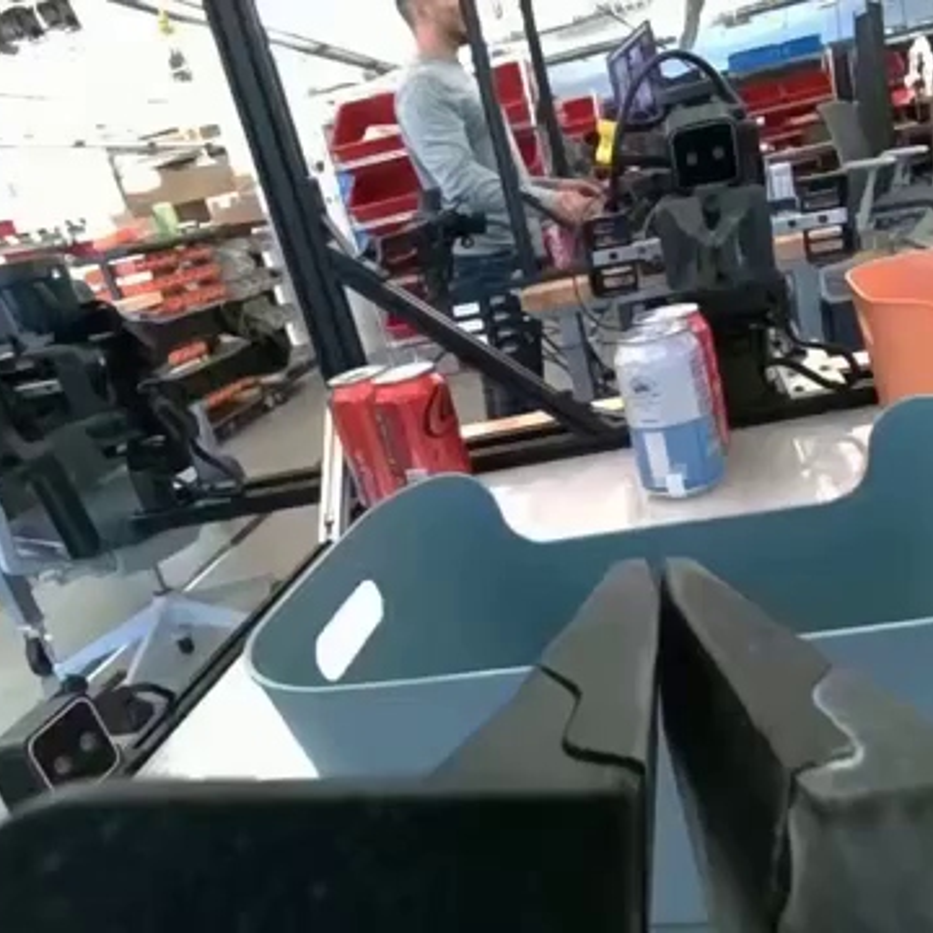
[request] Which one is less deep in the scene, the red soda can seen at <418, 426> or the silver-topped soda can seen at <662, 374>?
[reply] the silver-topped soda can
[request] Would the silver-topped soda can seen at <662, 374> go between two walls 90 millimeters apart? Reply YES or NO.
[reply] YES
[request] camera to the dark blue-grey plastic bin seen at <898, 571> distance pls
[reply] 392 millimeters
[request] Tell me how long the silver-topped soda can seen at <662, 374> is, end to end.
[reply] 129 millimeters
